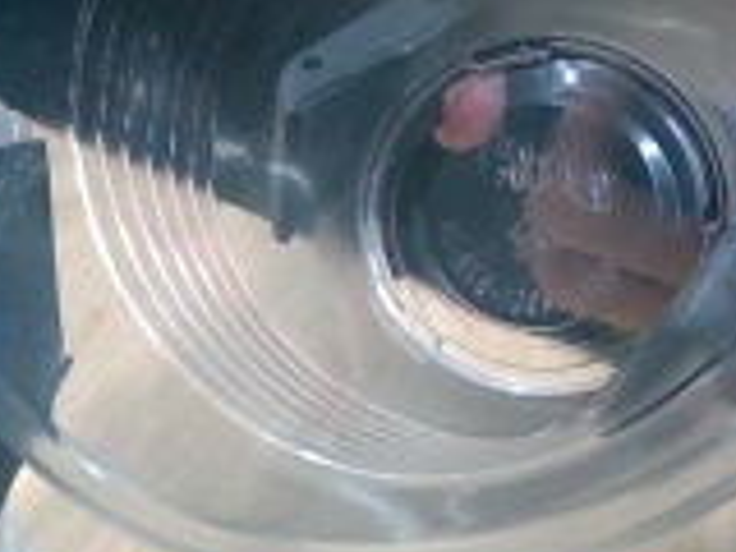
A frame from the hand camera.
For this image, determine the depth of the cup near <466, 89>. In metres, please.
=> 0.131 metres
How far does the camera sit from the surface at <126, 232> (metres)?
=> 0.111 metres
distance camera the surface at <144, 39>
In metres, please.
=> 0.114 metres
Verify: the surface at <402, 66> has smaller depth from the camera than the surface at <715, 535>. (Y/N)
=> Y
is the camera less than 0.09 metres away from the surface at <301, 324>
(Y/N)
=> N
